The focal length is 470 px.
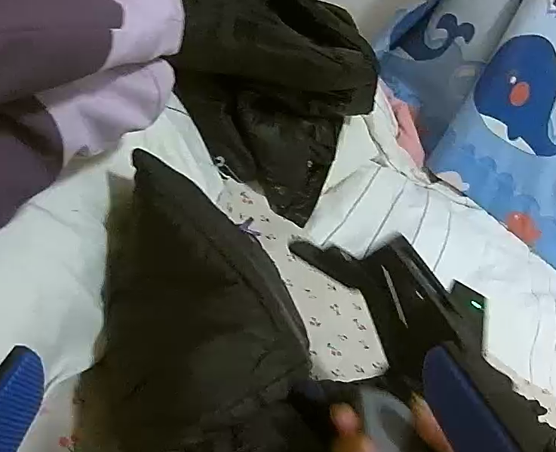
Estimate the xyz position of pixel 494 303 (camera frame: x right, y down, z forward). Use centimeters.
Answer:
(35.8, 12.7, 70.1)

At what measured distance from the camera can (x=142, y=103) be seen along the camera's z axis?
26.0 centimetres

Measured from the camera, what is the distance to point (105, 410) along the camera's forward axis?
0.841 feet

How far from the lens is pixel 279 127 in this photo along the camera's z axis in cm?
57.5

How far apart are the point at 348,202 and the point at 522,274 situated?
1.365ft

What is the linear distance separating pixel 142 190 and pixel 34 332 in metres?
0.106

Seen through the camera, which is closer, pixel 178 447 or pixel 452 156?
pixel 178 447

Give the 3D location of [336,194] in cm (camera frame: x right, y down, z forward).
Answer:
(8.8, -4.7, 68.6)

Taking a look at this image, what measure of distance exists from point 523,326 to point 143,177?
0.684 m

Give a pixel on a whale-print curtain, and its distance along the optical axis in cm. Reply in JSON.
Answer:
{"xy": [532, 93], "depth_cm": 84.2}

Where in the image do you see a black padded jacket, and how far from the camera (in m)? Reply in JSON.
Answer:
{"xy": [201, 320], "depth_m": 0.224}

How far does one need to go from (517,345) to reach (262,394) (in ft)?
2.006

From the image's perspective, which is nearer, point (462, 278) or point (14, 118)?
point (14, 118)

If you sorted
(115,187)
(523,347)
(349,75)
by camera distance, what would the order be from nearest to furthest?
1. (115,187)
2. (349,75)
3. (523,347)

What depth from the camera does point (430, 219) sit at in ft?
2.482

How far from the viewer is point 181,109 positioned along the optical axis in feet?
1.599

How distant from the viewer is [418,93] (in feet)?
3.178

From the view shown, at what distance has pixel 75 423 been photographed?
0.233 m

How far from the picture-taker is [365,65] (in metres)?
0.528
